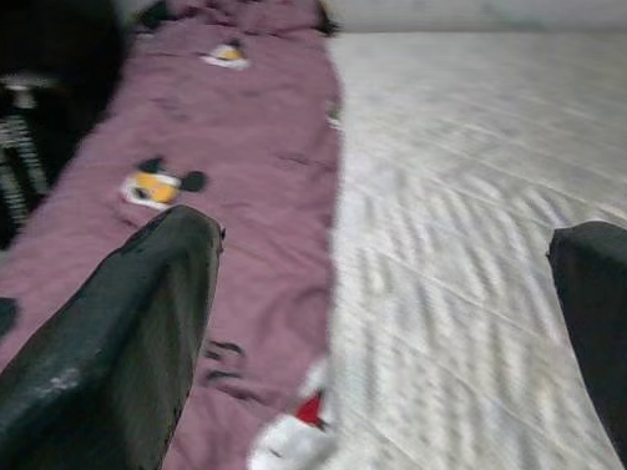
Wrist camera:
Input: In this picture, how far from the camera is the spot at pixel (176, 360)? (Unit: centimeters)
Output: ~8.0 centimeters
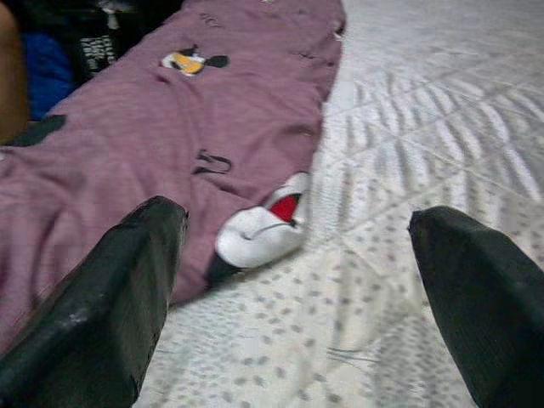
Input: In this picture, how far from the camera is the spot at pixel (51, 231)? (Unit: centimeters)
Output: ~24.7 centimeters
